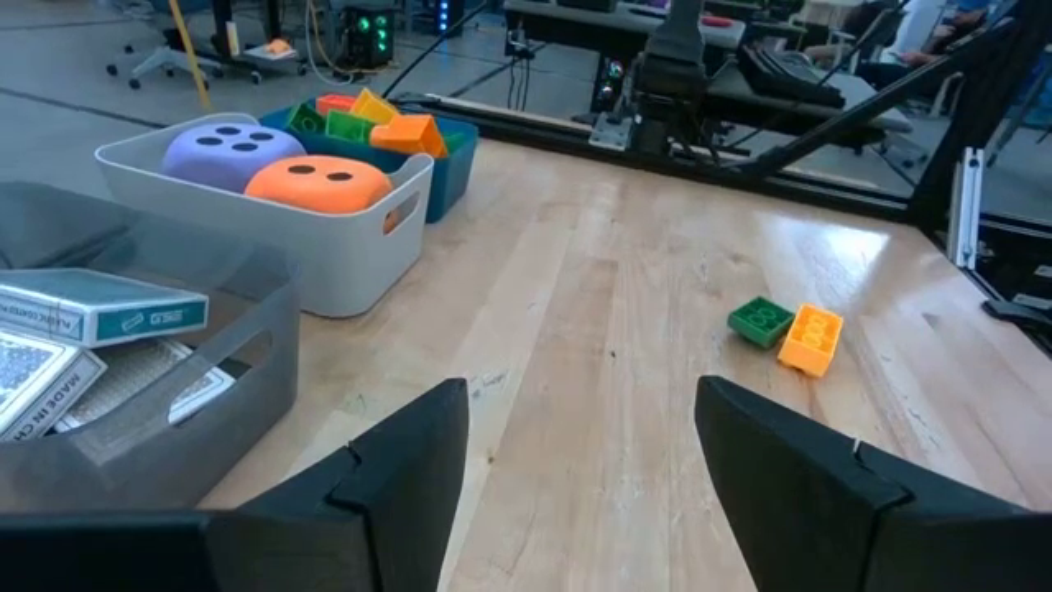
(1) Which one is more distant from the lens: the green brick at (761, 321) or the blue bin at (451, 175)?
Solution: the blue bin
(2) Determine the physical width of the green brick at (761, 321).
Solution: 3.9 cm
